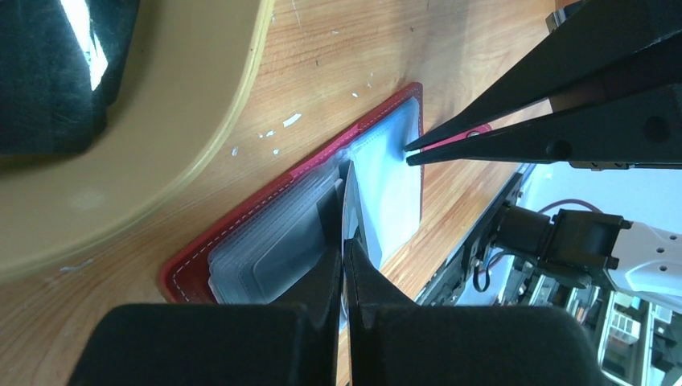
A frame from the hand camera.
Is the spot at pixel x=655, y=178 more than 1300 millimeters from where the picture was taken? No
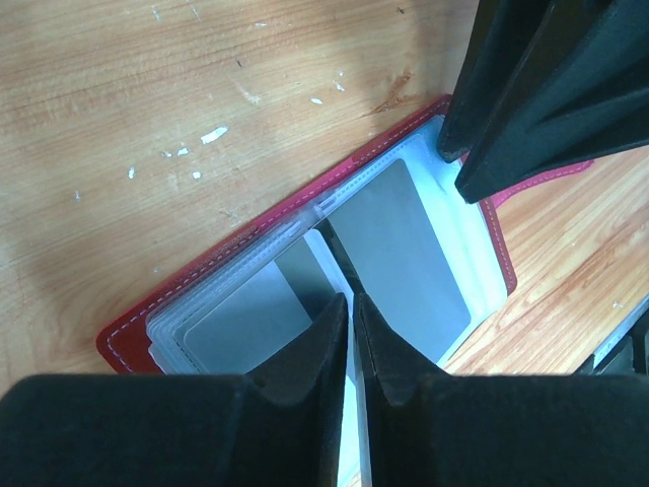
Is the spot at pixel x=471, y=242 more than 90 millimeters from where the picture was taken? Yes
